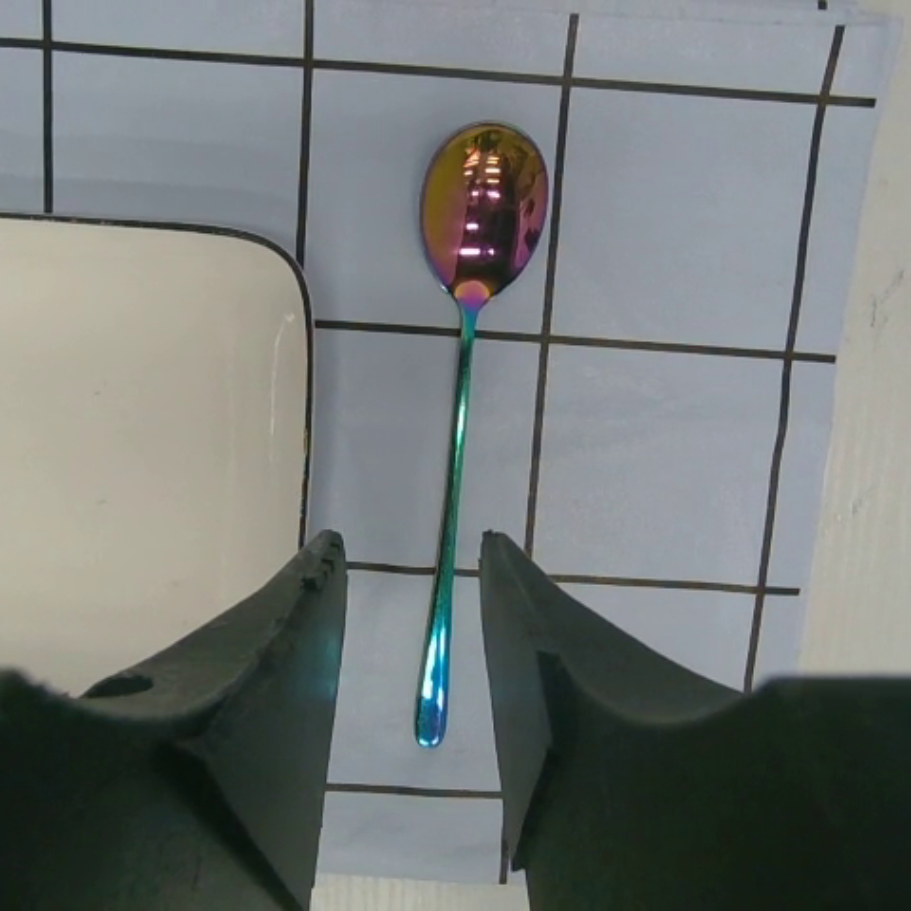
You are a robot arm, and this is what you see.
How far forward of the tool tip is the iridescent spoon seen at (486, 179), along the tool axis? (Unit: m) About 0.120 meters.
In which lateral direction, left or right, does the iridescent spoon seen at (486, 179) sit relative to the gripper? Right.
